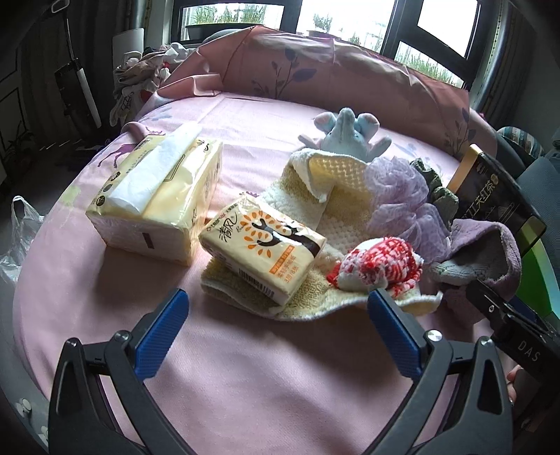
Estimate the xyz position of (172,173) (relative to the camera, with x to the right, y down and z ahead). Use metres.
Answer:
(-0.082, -0.042, 0.144)

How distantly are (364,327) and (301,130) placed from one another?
31.8cm

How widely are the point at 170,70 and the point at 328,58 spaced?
0.423 m

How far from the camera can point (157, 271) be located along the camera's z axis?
142 millimetres

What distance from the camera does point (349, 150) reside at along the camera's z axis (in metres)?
0.234

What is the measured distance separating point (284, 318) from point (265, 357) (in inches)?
1.12

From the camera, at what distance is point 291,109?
1.346 ft

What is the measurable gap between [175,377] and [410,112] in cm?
70.8

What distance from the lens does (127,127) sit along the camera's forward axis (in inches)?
10.70

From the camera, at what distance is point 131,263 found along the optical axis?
0.457 ft

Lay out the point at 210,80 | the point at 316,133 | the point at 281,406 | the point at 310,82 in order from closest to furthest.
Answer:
1. the point at 281,406
2. the point at 316,133
3. the point at 210,80
4. the point at 310,82

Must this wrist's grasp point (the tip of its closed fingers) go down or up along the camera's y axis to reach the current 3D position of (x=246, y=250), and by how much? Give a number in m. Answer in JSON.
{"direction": "up", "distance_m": 0.022}

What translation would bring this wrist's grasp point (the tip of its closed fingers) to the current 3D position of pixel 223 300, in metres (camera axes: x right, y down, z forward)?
(-0.038, 0.013, 0.004)

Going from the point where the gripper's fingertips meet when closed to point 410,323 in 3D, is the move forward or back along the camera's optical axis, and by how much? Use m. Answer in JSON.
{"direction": "back", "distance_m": 0.059}

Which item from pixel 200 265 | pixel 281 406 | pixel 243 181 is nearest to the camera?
pixel 281 406

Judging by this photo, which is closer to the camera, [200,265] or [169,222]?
[169,222]

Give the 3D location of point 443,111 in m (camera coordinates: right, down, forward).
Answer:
(0.508, -0.367, 0.446)

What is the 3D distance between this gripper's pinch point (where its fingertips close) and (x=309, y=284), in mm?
26

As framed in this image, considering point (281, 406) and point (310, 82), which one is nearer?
point (281, 406)

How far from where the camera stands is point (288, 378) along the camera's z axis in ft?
0.353

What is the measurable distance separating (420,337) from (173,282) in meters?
0.153

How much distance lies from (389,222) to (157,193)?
0.584ft

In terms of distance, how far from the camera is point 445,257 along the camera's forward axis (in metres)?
0.148

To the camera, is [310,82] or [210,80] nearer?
[210,80]

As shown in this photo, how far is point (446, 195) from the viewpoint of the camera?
0.562 ft

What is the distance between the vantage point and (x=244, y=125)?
0.323 metres

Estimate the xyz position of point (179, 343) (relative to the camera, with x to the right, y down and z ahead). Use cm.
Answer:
(-6.4, 7.2, 11.1)
